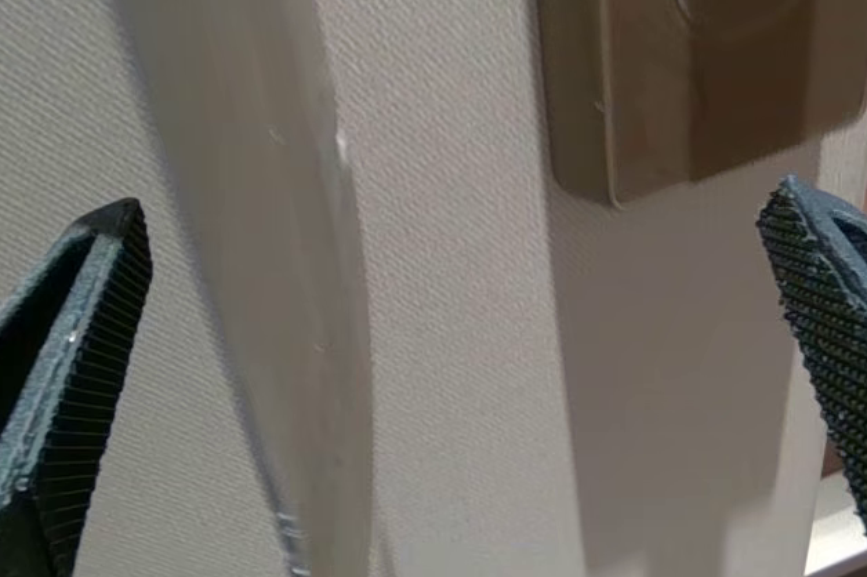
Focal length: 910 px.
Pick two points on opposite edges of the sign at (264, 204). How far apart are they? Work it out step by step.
True span ~ 3.8 cm
Endpoints: (182, 224), (352, 184)
Span in pixels = sqrt((352 - 182)**2 + (224 - 184)**2) = 175 px
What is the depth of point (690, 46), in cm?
18.3
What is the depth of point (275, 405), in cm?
23.2
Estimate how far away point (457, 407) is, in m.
0.256
